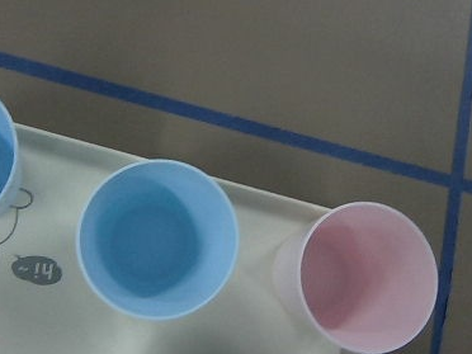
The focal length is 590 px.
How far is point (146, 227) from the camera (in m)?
0.357
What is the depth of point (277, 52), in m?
0.407
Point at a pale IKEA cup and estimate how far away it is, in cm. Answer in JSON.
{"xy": [357, 273], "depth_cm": 37.1}
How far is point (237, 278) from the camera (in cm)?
36.6
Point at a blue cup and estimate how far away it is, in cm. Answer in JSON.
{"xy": [156, 235], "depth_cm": 35.8}
